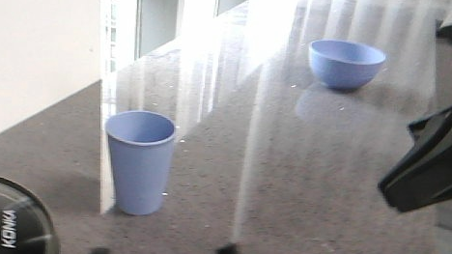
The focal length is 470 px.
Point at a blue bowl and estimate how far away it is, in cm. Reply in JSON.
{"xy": [343, 65], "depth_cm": 94.3}
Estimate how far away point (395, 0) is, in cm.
188.7
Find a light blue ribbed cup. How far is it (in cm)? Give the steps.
Location: (143, 176)
Opposite edges: (140, 110), (140, 214)
Span in the image = 214 - 110 = 104 px
Real span ≈ 12.7 cm
Depth = focal length * real span / span in the image = 470 * 12.7 / 104 = 57.4 cm
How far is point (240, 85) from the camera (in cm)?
95.9
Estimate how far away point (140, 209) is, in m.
0.569
